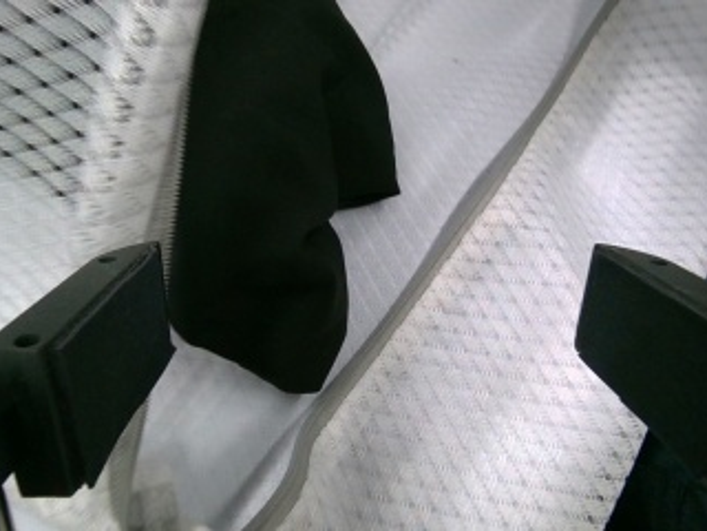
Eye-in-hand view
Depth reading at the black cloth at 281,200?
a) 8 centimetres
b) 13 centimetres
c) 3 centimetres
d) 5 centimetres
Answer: b
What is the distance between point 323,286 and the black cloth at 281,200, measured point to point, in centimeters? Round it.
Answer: 3 centimetres
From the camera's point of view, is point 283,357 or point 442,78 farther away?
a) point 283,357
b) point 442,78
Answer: b
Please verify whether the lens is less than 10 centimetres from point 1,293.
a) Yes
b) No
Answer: b
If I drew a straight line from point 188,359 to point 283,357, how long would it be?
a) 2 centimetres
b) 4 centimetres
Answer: b
